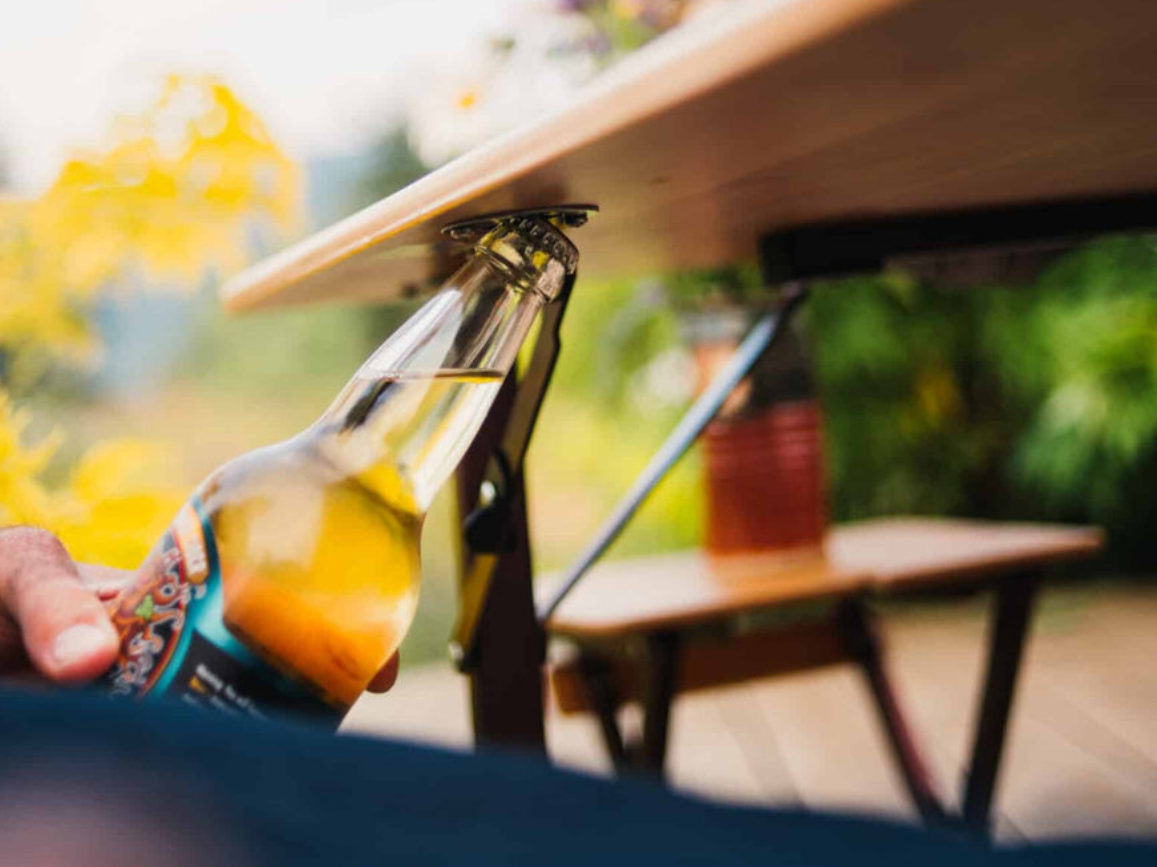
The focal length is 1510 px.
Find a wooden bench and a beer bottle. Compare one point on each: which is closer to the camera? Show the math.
Wooden bench: pixel (800, 631), depth: about 138.5 cm
Beer bottle: pixel (332, 509), depth: about 48.8 cm
Depths: 48.8 < 138.5
Closer to the camera: beer bottle
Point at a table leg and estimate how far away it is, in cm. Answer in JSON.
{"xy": [502, 558], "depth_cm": 76.9}
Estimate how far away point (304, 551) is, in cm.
47.6
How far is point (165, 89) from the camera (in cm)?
144.4
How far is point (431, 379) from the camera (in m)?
0.54
